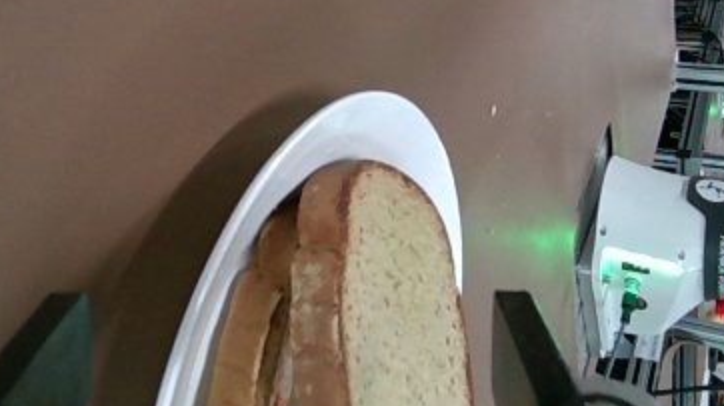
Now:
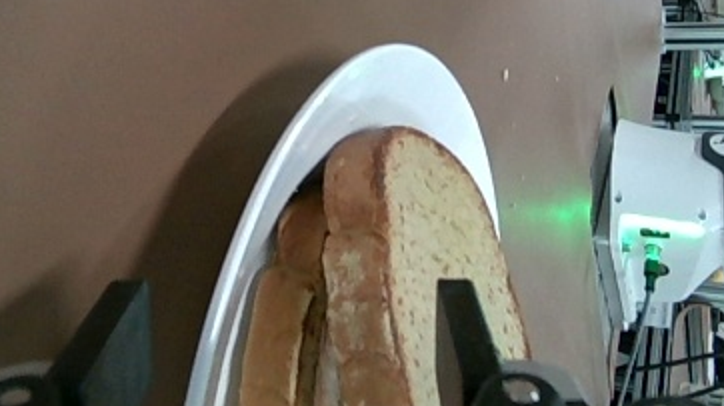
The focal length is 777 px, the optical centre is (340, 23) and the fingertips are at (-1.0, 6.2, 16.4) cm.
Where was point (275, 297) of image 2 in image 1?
[250, 294]
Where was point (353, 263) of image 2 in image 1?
[314, 272]
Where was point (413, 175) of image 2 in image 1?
[376, 203]
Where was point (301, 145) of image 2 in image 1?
[281, 172]
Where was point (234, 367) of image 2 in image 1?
[211, 348]
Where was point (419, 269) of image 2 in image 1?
[371, 282]
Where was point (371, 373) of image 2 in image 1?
[318, 363]
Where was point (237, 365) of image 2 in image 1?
[214, 346]
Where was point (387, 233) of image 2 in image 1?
[345, 250]
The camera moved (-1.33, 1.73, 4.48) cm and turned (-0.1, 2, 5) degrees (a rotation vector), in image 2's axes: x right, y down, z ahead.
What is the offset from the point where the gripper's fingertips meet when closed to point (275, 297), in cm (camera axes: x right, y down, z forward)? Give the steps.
Match in image 1: (250, 294)
Lens distortion: small
Corrected for the turn = (250, 294) rotated by (0.1, -2, -5) degrees = (247, 302)
Shift in x = 247 - 275 = -28 px
Pixels from centre = 247 - 340 = -93 px
Depth = (focal length * move right - pixels from centre * move ahead) / shift = (777 * (-1.33) - (-93) * 4.48) / (-28) = (-1033.41 - (-416.64)) / (-28) = -616.77 / (-28) = 22.0 cm
Right of the camera = (x - centre x) * depth / focal length = (275 - 340) * 22.0 / 777 = -1.8 cm
Down from the camera = (y - centre y) * depth / focal length = (297 - 23) * 22.0 / 777 = 7.8 cm
From the fingertips = (right, down, depth) - fingertips = (-1.8, 7.8, 22.0) - (-1.0, 6.2, 16.4) = (-0.8, 1.6, 5.6) cm
Would the fingertips close on that exact spot? no
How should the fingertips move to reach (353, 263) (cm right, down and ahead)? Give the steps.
Match in image 1: (314, 272)
Lens distortion: small
Corrected for the turn = (314, 272) rotated by (0.1, -2, -5) degrees = (309, 273)
Shift in x = 309 - 353 = -44 px
Pixels from centre = 309 - 340 = -31 px
Depth = (focal length * move right - pixels from centre * move ahead) / shift = (777 * (-1.33) - (-31) * 4.48) / (-44) = (-1033.41 - (-138.88)) / (-44) = -894.53 / (-44) = 20.3 cm
Right of the camera = (x - centre x) * depth / focal length = (353 - 340) * 20.3 / 777 = 0.3 cm
Down from the camera = (y - centre y) * depth / focal length = (263 - 23) * 20.3 / 777 = 6.3 cm
From the fingertips = (right, down, depth) - fingertips = (0.3, 6.3, 20.3) - (-1.0, 6.2, 16.4) = (1.3, 0.1, 3.9) cm
Would the fingertips close on that exact spot? no
